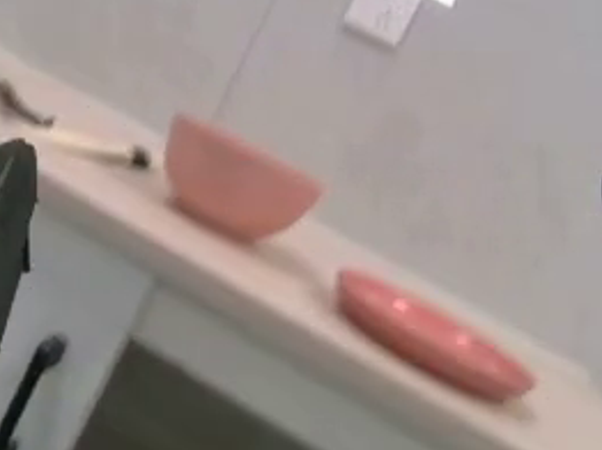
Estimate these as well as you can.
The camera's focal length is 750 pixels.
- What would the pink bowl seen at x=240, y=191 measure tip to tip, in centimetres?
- 12.3 cm
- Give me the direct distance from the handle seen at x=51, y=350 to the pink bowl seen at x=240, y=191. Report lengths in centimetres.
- 18.7 cm
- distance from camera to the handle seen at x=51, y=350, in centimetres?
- 52.4 cm
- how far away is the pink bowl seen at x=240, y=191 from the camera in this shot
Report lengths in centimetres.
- 60.4 cm
